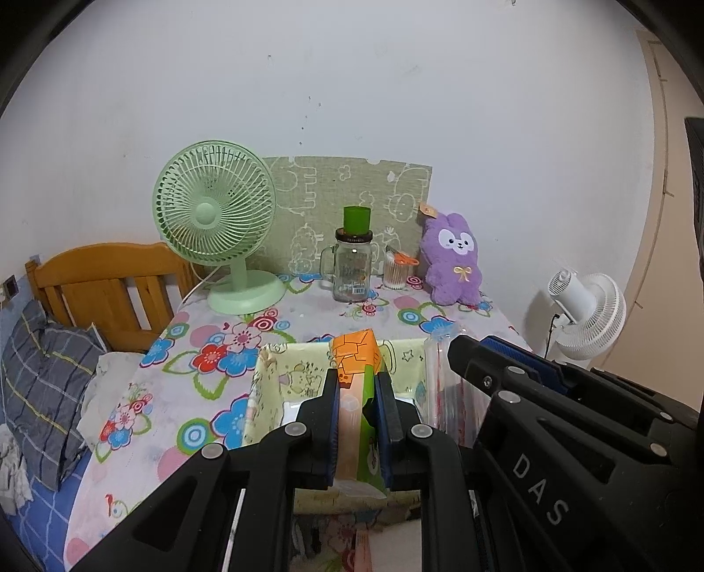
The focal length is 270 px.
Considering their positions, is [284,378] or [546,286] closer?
[284,378]

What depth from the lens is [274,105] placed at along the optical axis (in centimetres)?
45.0

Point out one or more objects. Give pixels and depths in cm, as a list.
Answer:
- orange-green pack (354,352): 11.9 cm

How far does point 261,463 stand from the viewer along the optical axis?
62 mm

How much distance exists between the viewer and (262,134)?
19.06 inches

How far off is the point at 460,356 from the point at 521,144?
72.3cm

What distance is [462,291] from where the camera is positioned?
557 millimetres

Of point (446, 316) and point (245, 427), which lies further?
point (446, 316)

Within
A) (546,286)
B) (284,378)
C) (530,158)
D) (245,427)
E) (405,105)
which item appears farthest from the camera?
(546,286)

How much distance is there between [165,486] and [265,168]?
41.1 centimetres

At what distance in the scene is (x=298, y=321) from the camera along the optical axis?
1.605 ft

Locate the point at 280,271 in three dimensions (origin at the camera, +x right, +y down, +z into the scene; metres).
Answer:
(-0.188, -0.091, 0.660)

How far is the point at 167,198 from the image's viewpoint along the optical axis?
331 mm

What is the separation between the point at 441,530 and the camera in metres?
0.039

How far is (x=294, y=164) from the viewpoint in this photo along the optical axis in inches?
20.92

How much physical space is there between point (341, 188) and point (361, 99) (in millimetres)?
217

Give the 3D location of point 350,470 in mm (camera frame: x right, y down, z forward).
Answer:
(-2, 58, 84)

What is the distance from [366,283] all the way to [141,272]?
24.06 inches
